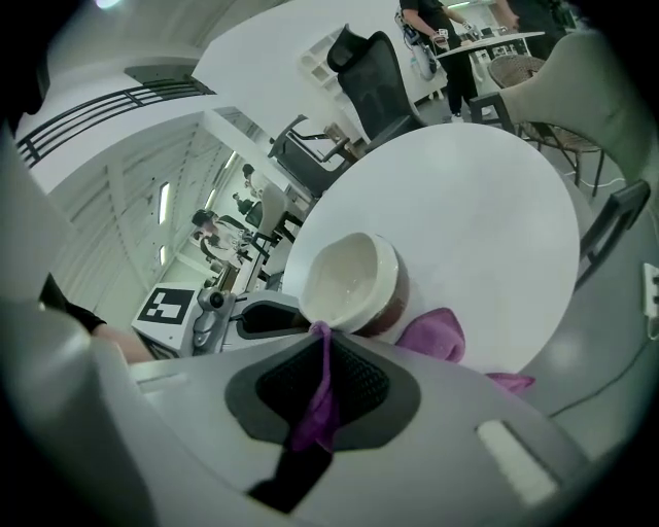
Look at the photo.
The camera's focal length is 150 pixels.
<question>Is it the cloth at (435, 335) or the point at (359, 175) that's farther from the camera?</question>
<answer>the point at (359, 175)</answer>
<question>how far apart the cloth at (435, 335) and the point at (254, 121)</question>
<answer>approx. 370.6cm</answer>
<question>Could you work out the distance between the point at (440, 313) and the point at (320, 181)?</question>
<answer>approx. 223.7cm</answer>
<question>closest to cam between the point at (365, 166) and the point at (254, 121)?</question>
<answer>the point at (365, 166)</answer>
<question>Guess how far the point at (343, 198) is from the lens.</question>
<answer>approx. 34.9cm</answer>
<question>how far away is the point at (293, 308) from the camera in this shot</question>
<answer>approx. 17.1cm</answer>
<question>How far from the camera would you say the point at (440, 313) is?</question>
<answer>approx. 10.8cm</answer>
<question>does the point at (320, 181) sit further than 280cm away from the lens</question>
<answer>nope</answer>
